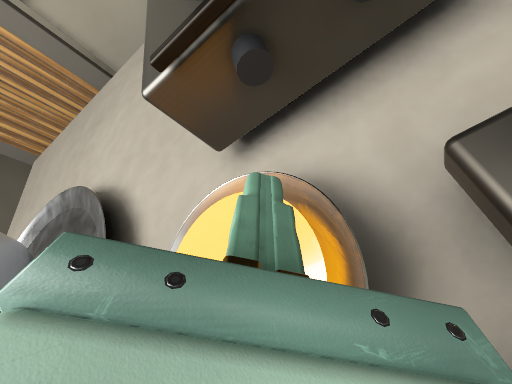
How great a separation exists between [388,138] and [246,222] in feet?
0.737

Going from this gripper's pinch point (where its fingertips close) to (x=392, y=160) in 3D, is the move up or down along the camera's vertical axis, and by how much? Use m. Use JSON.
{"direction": "up", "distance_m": 0.029}

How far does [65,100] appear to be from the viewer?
3.668 ft

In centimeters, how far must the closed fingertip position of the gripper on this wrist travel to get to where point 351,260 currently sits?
10.9

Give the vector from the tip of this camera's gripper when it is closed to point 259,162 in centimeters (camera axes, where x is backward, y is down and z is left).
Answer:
(-20.2, -4.0, -0.2)

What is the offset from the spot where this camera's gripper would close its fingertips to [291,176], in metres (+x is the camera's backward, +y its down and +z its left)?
(-0.092, -0.013, -0.031)

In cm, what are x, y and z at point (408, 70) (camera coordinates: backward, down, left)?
(-27.8, -13.5, -16.9)

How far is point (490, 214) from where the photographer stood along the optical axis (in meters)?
0.157

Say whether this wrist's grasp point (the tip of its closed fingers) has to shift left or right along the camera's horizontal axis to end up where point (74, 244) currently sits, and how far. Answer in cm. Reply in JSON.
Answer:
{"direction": "left", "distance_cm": 4.6}

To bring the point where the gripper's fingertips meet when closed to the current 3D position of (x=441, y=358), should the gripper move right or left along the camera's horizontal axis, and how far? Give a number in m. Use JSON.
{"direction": "right", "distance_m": 0.038}

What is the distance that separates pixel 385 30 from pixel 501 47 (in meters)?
0.104

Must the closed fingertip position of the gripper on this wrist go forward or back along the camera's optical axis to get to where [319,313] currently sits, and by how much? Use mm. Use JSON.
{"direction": "back", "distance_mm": 94}

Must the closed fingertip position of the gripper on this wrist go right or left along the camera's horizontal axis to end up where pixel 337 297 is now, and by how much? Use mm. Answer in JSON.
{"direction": "right", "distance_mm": 17}

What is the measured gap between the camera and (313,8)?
0.234 metres

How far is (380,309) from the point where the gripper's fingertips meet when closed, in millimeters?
99

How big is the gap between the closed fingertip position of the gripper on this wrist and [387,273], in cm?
14.8

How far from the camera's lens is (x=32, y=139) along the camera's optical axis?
4.051ft

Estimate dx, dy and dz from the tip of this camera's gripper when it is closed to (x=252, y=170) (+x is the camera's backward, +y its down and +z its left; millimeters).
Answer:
(-204, -28, 8)

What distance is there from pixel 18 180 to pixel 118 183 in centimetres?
221.6

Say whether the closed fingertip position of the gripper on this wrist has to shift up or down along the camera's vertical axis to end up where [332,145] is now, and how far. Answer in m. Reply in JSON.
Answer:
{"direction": "up", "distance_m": 0.053}
